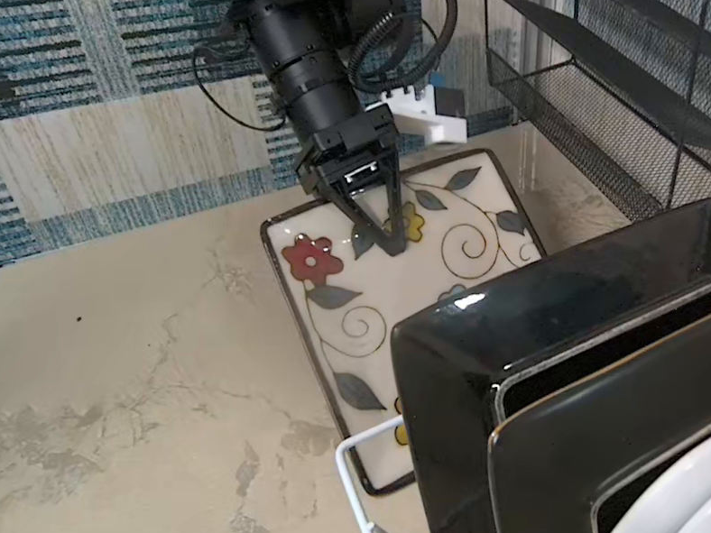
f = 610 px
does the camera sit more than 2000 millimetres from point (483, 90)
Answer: nope
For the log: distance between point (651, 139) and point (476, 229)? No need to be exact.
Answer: I get 228 millimetres.
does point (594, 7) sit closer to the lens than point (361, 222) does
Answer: nope
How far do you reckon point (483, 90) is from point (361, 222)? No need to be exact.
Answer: Estimated: 420 millimetres.
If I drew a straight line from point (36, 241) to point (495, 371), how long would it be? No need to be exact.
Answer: Estimated: 650 millimetres.
